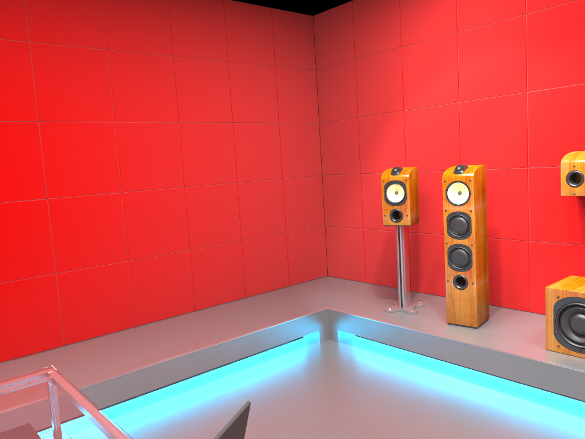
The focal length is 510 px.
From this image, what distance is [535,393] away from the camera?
9.40 feet

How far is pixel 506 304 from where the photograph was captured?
3641 mm

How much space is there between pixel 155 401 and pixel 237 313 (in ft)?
3.38

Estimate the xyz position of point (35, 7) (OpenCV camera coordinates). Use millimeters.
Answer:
(-1639, -1351, 3234)

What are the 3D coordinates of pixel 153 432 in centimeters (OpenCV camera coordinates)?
(-74, 114, 270)

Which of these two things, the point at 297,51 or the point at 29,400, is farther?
the point at 297,51

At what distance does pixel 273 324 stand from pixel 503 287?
1671 mm

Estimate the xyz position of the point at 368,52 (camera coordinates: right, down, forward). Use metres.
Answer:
(0.65, -1.42, 4.32)

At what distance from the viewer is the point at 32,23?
127 inches

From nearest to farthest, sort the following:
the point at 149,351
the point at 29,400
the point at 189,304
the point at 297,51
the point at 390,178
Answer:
1. the point at 29,400
2. the point at 149,351
3. the point at 390,178
4. the point at 189,304
5. the point at 297,51

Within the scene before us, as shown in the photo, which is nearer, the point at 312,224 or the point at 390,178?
the point at 390,178

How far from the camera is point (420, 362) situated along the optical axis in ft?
11.1

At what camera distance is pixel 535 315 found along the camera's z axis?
11.3ft

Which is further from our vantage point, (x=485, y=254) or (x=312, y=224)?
(x=312, y=224)

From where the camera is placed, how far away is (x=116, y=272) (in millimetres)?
3644

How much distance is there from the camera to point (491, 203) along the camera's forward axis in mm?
3641

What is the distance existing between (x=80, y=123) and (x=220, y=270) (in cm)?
157

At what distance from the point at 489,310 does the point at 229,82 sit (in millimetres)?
2696

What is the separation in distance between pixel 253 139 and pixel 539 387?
9.33 feet

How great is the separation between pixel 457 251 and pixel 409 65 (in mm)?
1620

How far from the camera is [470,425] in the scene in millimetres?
2572

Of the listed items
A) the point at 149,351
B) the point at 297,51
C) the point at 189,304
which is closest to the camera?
the point at 149,351

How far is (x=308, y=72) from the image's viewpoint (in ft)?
15.6
